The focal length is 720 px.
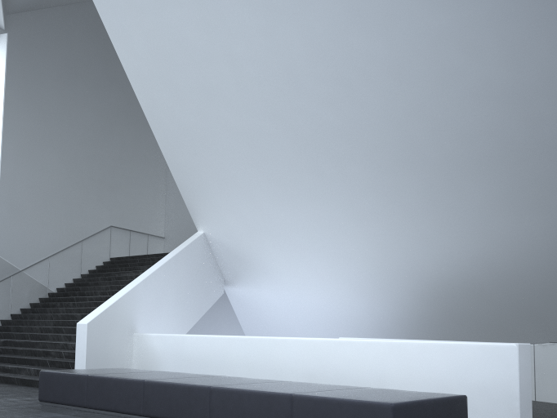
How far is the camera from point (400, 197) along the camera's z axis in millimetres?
12932

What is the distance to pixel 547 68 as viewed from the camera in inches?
369

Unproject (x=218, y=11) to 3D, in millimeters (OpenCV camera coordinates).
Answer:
(-1007, -3278, 12223)

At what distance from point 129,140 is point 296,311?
10.5 m

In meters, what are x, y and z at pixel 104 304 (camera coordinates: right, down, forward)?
(-3.41, 1.86, 13.91)

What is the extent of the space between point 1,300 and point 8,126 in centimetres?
500

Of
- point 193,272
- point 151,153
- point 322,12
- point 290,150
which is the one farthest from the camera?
point 151,153

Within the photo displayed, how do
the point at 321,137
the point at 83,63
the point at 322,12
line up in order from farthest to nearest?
the point at 83,63
the point at 321,137
the point at 322,12

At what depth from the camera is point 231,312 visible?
24.9m

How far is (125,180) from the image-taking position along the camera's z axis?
25.6 metres

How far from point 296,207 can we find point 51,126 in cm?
1048

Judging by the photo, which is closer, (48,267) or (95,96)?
(48,267)

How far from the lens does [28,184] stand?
69.2 ft

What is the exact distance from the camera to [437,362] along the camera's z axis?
33.8 ft

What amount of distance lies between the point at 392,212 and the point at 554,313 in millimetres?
3277

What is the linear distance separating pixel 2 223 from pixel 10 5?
6.15m

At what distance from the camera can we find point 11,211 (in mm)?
20381

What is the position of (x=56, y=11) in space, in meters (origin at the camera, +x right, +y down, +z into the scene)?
(-6.98, -6.20, 22.79)

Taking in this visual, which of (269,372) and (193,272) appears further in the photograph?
(193,272)

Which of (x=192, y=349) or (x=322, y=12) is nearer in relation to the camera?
(x=322, y=12)

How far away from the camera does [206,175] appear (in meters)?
16.5

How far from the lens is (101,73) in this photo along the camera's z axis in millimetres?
24702

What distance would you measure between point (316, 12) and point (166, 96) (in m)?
5.07
